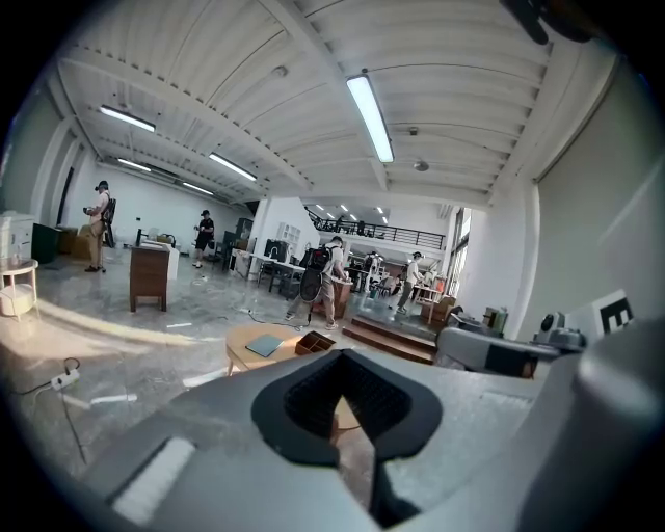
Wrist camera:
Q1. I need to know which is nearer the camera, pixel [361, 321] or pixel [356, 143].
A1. pixel [356, 143]

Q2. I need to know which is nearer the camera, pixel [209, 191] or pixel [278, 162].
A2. pixel [278, 162]

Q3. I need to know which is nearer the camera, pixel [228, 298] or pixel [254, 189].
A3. pixel [228, 298]

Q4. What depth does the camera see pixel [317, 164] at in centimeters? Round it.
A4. 262

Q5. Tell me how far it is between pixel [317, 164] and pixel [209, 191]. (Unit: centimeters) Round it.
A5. 399

